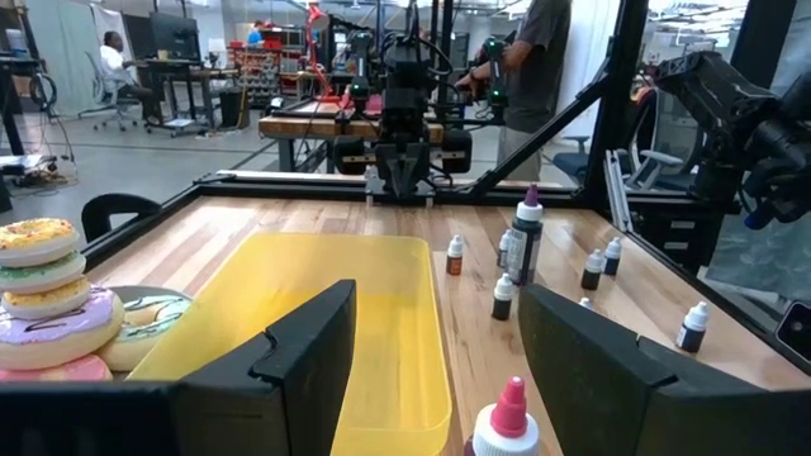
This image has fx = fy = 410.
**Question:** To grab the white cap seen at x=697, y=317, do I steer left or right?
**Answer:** right

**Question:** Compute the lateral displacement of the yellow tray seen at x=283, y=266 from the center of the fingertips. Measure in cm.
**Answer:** left: 14.8

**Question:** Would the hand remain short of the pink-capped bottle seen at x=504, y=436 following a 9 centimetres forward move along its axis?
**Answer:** No

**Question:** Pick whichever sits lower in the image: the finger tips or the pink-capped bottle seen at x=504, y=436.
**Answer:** The pink-capped bottle seen at x=504, y=436

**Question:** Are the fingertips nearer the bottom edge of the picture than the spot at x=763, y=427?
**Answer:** No

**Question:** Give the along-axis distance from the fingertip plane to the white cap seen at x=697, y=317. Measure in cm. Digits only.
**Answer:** 22.3

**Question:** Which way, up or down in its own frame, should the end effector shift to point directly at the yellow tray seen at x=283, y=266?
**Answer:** down

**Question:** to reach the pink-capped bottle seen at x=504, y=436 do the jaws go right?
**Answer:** Yes

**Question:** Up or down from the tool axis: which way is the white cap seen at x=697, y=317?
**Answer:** down

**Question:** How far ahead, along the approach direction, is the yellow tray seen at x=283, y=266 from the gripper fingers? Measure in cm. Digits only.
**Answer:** 31.0

